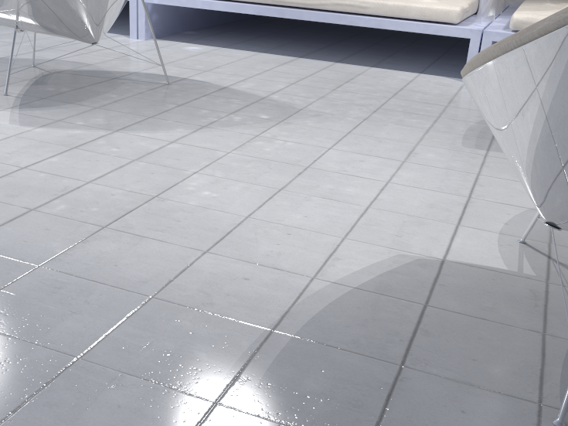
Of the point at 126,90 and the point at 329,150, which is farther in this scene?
the point at 126,90

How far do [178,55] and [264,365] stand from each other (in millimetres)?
3182

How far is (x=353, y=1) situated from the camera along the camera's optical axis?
4.00m

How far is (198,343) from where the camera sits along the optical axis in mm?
1297

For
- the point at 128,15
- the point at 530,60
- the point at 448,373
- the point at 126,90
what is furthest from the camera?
the point at 128,15

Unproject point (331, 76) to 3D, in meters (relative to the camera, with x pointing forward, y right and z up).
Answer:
(3.83, 0.26, 0.76)

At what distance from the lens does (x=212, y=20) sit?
5.42m

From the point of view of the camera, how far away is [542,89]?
3.87 feet

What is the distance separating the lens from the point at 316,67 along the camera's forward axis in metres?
4.04

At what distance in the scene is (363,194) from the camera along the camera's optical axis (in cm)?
211

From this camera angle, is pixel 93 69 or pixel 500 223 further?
pixel 93 69

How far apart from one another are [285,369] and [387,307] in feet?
1.09

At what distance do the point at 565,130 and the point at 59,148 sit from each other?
1.69m

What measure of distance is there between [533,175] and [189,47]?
3393 mm

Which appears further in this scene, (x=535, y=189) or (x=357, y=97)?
(x=357, y=97)

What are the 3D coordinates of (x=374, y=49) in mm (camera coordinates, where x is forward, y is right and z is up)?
(4821, 634, 1146)

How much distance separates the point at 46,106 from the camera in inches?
111

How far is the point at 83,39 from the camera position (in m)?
3.02

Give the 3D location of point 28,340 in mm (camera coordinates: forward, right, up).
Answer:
(1265, -475, -237)

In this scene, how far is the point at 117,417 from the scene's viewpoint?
1088mm

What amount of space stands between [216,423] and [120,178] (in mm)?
1164

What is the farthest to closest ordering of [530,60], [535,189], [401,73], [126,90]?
[401,73] → [126,90] → [535,189] → [530,60]

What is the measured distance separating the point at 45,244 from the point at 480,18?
114 inches
